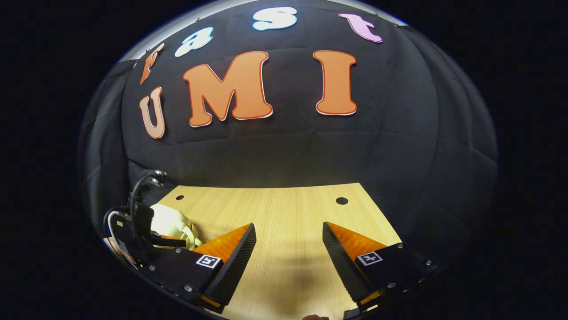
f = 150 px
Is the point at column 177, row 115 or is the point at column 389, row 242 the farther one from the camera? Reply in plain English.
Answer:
The point at column 177, row 115, I'd say.
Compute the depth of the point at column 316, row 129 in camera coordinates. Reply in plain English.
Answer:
It's 20.7 inches away.
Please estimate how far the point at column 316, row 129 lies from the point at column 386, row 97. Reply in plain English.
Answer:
About 14.3 inches apart.
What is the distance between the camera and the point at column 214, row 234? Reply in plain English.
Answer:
Estimated at 17.0 inches.
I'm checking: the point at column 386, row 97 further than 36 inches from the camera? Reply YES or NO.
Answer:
NO
